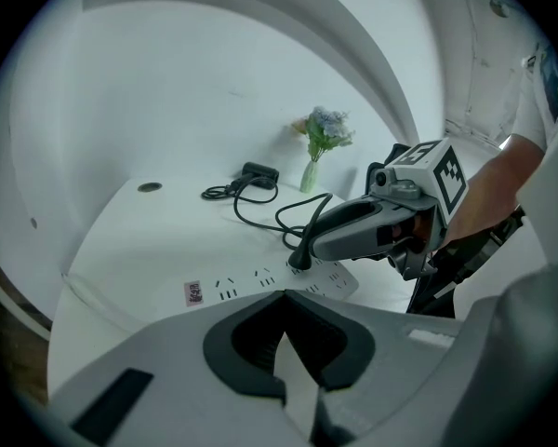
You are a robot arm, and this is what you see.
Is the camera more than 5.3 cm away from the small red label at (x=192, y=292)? yes
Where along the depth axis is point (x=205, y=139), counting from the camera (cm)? ~38.8 cm
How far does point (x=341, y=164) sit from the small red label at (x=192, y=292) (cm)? ~93.0 cm
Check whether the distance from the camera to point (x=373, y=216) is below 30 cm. yes
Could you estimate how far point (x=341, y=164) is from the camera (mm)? ~788 mm
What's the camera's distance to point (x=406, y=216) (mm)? ~104 mm
